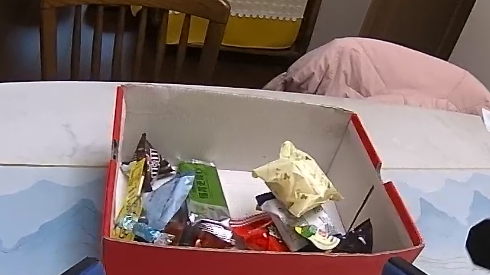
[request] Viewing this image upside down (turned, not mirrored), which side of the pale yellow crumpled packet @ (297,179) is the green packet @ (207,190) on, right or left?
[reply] Right.
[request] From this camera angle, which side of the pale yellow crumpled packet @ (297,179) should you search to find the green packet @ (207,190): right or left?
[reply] Left.
